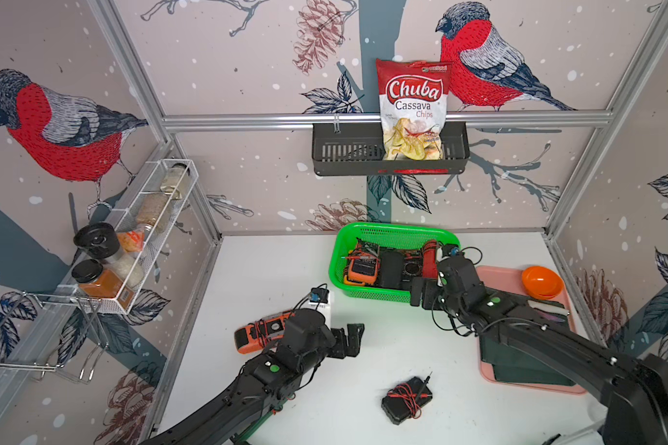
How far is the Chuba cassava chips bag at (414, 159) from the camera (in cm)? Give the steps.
True size ≈ 14.8 cm
Edges: (384, 160), (443, 158)
Size in pixels = sqrt((443 - 384)^2 + (160 - 158)^2) = 59 px
Focal length ≈ 350 px
Distance = focal length * true size / size in pixels = 350 * 14.8 / 59 = 87.8 cm
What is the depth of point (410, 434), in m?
0.824
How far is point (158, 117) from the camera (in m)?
0.917
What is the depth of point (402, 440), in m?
0.813
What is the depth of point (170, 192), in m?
0.830
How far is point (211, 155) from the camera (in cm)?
106.1
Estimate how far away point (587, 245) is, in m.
1.104
